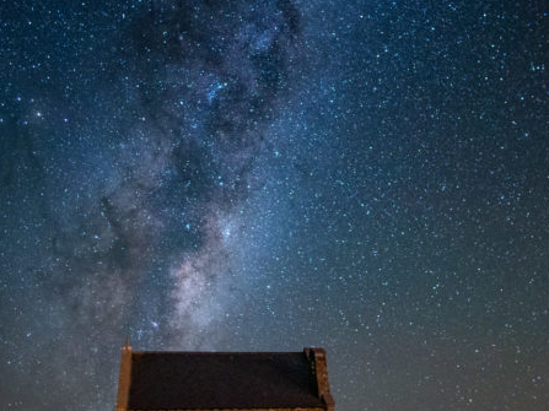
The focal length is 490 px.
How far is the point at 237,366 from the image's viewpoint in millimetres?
39865

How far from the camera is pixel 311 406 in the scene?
36686mm

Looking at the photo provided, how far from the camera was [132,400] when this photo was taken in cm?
3464

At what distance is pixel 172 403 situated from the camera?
114ft

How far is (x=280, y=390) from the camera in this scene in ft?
124

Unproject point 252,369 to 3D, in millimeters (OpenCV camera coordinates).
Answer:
(-2013, 13915, 39752)

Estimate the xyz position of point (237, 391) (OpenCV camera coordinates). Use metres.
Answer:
(-2.96, 14.55, 36.72)

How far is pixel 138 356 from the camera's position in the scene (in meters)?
38.9

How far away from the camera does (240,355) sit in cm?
4119

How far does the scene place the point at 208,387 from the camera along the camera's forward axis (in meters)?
36.8

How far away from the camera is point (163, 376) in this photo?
37.4 meters

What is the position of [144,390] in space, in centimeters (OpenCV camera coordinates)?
(-983, 1438, 3574)
